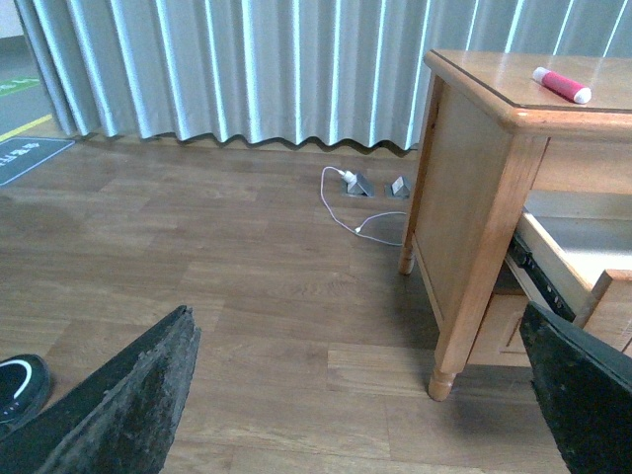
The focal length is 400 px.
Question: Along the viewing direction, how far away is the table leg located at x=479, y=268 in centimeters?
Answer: Maybe 50.9 cm.

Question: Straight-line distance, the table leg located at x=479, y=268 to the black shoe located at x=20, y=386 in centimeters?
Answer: Around 71.9 cm, point to point.

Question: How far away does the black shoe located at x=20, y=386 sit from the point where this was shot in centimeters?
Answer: Roughly 62.1 cm from the viewpoint.

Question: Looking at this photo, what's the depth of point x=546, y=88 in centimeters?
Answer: Looks like 46.4 cm.

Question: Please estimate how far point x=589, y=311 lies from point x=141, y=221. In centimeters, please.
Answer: The distance is about 113.3 cm.

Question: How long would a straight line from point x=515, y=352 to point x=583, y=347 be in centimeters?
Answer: approx 60.3 cm

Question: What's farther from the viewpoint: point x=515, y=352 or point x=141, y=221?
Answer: My answer is point x=141, y=221.

